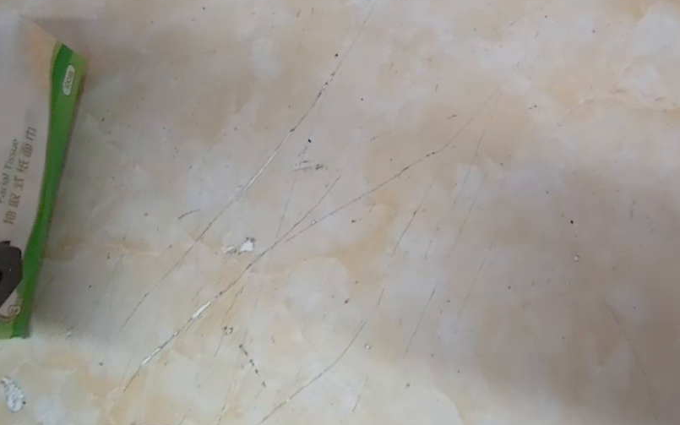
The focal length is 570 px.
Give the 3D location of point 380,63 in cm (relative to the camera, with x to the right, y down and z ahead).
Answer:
(2.3, -7.2, 28.6)

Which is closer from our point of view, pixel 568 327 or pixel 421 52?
pixel 568 327

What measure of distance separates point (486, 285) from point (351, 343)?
0.206 ft

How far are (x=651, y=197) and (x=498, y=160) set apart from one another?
0.07 meters

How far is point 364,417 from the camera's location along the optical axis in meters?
0.25

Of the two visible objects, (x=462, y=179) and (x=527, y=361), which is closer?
(x=527, y=361)

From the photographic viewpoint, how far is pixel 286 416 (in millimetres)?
255

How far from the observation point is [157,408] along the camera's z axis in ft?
0.89

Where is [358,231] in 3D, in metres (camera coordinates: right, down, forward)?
(0.011, 0.007, 0.267)

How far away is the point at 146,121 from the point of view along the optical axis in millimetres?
315

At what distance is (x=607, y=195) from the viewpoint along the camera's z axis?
23.9 cm

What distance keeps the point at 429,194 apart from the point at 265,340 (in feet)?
0.31

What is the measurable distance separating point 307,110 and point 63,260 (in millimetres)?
135

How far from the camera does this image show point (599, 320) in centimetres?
22.7

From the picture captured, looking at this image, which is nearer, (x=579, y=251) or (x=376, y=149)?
(x=579, y=251)

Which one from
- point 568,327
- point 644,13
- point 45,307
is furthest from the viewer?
point 45,307

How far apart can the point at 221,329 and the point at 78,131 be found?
0.13 m

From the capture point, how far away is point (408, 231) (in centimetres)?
26.1

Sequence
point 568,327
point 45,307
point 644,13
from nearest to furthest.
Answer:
1. point 568,327
2. point 644,13
3. point 45,307

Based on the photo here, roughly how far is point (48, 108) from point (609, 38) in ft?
0.92

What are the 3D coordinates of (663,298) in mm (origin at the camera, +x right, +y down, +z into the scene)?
(135, 34, 222)

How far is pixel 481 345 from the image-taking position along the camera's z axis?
0.785ft

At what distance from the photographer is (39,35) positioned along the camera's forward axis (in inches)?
11.80
